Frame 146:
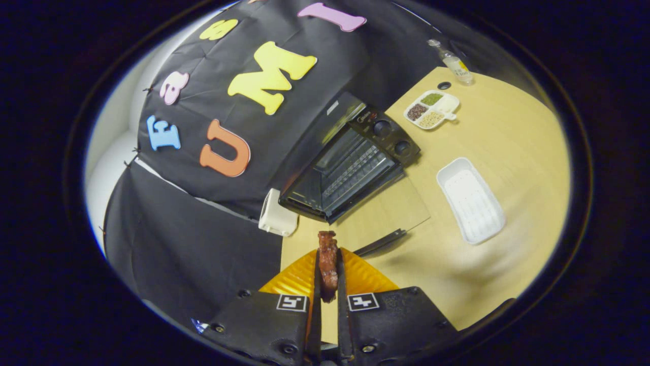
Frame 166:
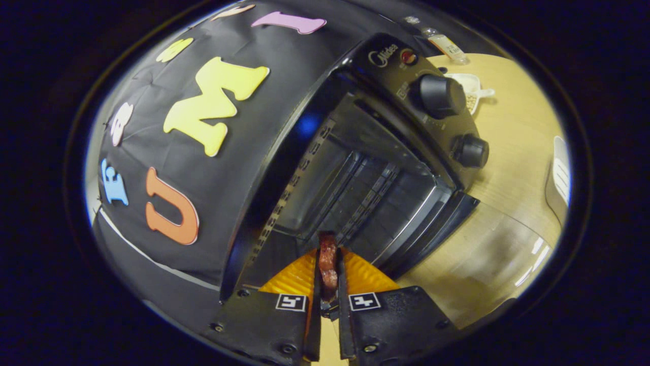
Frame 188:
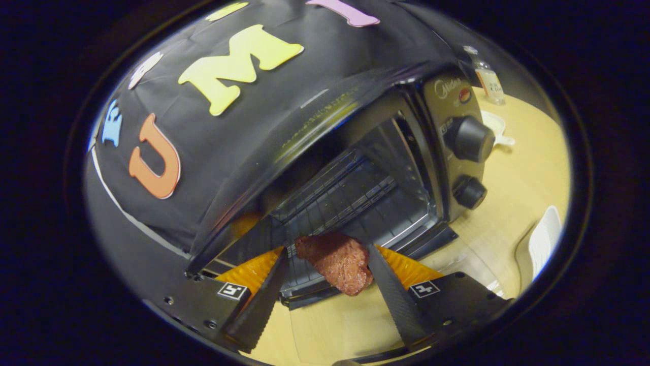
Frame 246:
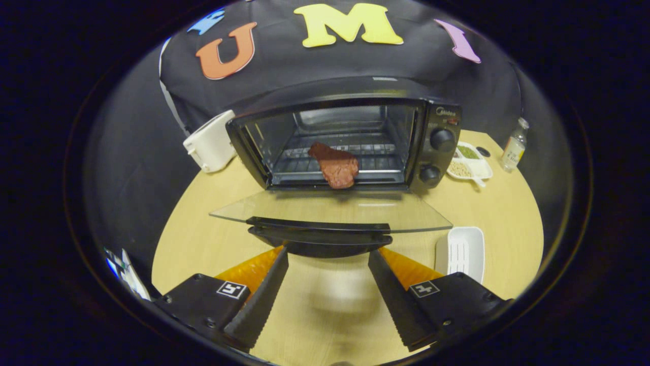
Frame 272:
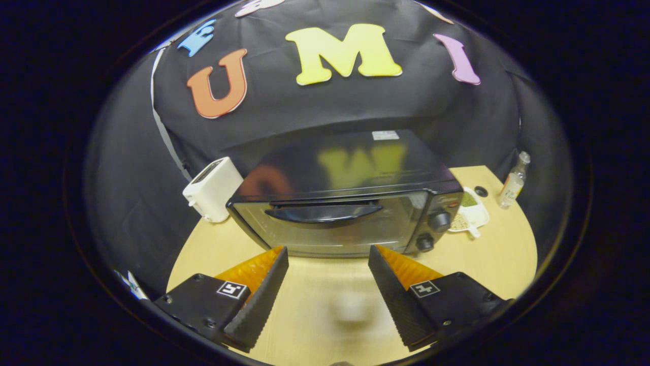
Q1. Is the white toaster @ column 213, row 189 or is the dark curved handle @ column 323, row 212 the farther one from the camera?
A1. the white toaster

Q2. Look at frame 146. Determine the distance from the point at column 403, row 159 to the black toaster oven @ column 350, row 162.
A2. 20.3 cm

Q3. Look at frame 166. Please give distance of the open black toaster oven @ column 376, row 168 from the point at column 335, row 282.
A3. 20.0 cm

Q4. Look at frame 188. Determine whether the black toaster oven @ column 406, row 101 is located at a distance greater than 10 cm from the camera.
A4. no

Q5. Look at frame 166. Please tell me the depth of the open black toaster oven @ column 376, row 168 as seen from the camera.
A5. 24.5 cm

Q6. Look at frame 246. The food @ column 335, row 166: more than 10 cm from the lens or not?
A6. yes

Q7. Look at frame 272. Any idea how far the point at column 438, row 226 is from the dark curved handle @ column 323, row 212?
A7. 15.7 cm

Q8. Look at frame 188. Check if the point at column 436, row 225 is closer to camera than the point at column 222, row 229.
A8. no

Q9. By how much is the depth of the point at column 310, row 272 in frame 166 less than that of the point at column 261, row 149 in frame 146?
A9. 62.5 cm

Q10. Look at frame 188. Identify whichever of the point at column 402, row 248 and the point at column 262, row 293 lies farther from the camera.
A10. the point at column 402, row 248

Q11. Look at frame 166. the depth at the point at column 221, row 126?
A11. 39.5 cm

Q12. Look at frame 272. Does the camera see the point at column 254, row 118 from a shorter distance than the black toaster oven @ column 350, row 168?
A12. no

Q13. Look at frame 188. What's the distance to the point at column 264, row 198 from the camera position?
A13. 7.9 cm

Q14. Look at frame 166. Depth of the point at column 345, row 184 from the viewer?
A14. 29.6 cm

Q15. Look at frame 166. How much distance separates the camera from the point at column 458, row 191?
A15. 13.3 cm

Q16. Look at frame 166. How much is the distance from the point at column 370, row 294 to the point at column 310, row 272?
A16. 4.7 cm

